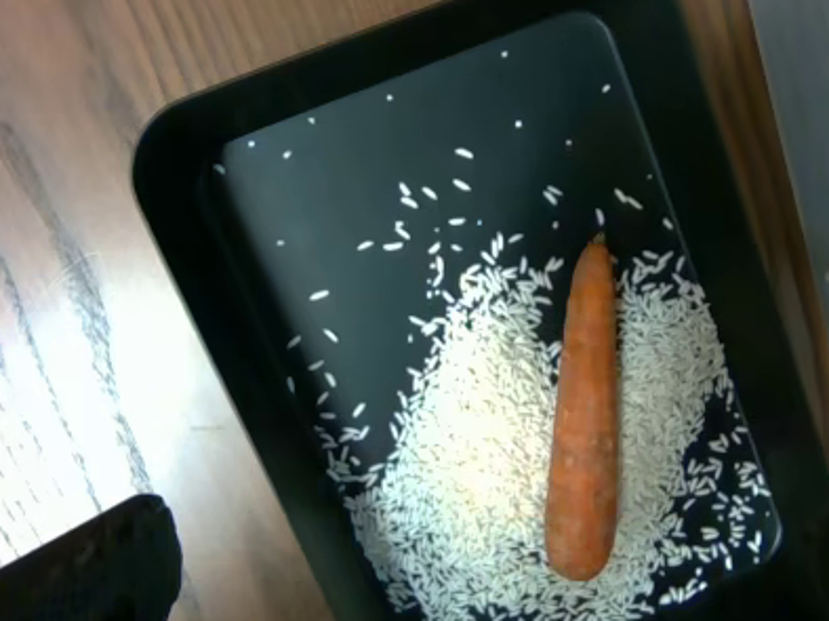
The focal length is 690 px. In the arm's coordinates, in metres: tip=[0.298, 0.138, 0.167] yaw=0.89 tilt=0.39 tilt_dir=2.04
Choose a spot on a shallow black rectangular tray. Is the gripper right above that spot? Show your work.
Shallow black rectangular tray: at (301, 129)
Where the gripper would land: (414, 329)
Offset right in the picture ≈ -0.041 m
Offset up in the picture ≈ 0.075 m
Picture right, in the arm's axes = (cos(yaw), sin(yaw)) = (cos(0.89), sin(0.89)) = (0.629, 0.777)
Picture up, in the arm's axes = (-sin(yaw), cos(yaw)) = (-0.777, 0.629)
Move = offset right · picture right + offset up · picture up = -0.041 · (0.629, 0.777) + 0.075 · (-0.777, 0.629) = (-0.084, 0.015) m
Goal = tip + move = (0.298, 0.138) + (-0.084, 0.015) = (0.214, 0.153) m
Length of the move = √((-0.084)² + 0.015²) = 0.085 m
Lined up (within 0.02 m)? 0.085 ≥ 0.02, so no
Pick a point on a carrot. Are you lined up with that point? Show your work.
Carrot: at (581, 478)
Where the gripper would land: (414, 329)
Offset right in the picture ≈ 0.060 m
Offset up in the picture ≈ -0.054 m
Picture right, in the arm's axes = (cos(yaw), sin(yaw)) = (cos(0.89), sin(0.89)) = (0.629, 0.777)
Picture up, in the arm's axes = (-sin(yaw), cos(yaw)) = (-0.777, 0.629)
Move = offset right · picture right + offset up · picture up = 0.060 · (0.629, 0.777) + (-0.054) · (-0.777, 0.629) = (0.080, 0.013) m
Goal = tip + move = (0.298, 0.138) + (0.080, 0.013) = (0.378, 0.151) m
Length of the move = √(0.080² + 0.013²) = 0.081 m
Lined up (within 0.02 m)? 0.081 ≥ 0.02, so no
